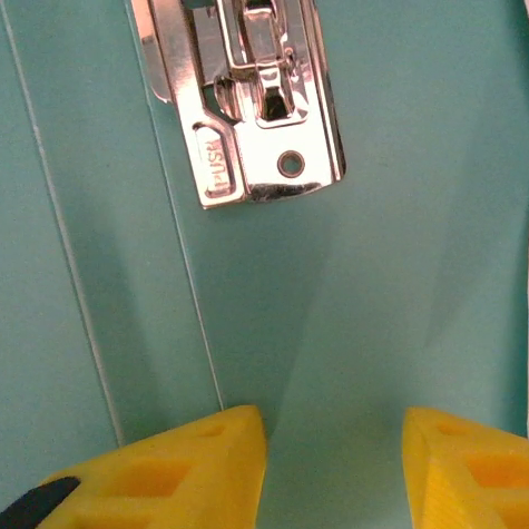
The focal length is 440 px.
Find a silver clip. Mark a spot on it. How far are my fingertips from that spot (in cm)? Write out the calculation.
Where the fingertips would meet: at (330, 429), depth: about 9.4 cm
Silver clip: at (239, 66), depth: about 8.7 cm
Forward = object depth - fingertip depth = 8.7 - 9.4 = -0.7 cm
Right of the fingertips: about -1.8 cm
Down from the fingertips: about -7.5 cm
Straight-line distance = sqrt(forward^2 + right^2 + down^2) = sqrt((-0.7)^2 + (-1.8)^2 + (-7.5)^2) = 7.7 cm
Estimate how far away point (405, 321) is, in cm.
10.1
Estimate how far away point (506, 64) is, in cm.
9.9
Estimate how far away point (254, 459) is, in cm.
8.9
